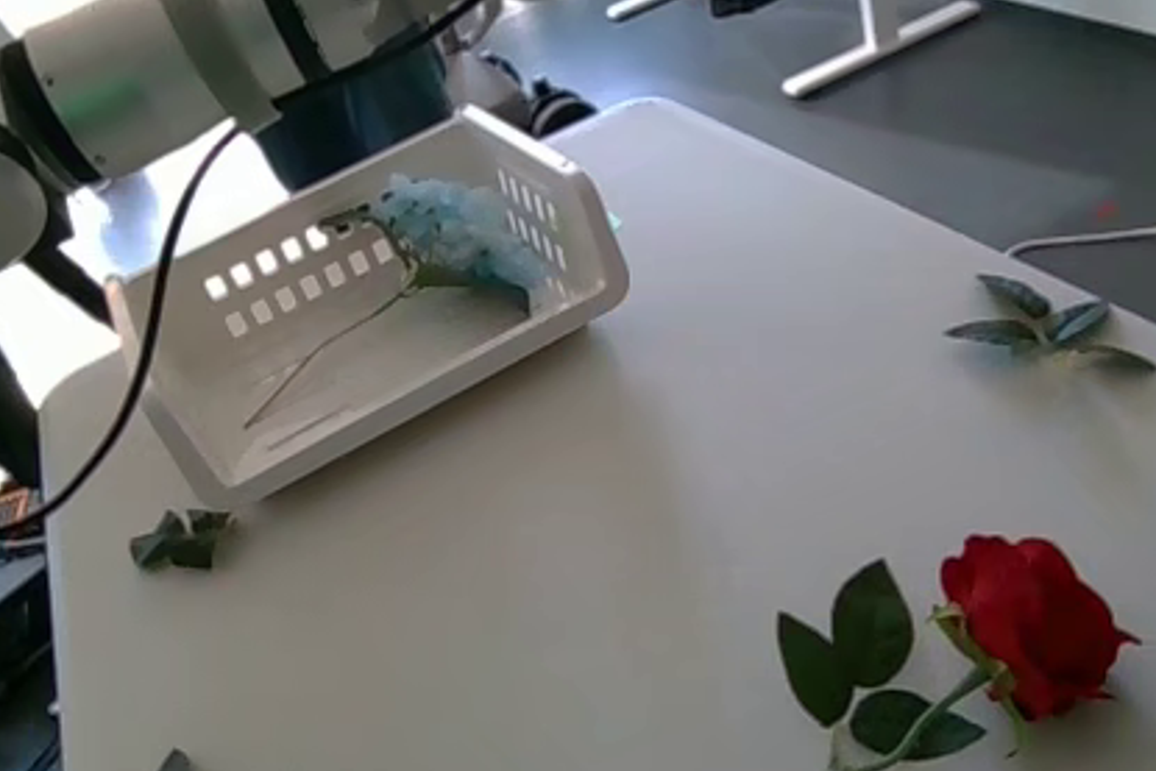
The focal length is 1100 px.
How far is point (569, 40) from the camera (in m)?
3.711
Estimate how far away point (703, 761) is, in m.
0.543
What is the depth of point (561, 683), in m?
0.608
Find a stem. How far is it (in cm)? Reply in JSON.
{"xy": [973, 680], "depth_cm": 50.9}
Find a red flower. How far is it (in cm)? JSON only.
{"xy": [1057, 641], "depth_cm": 48.2}
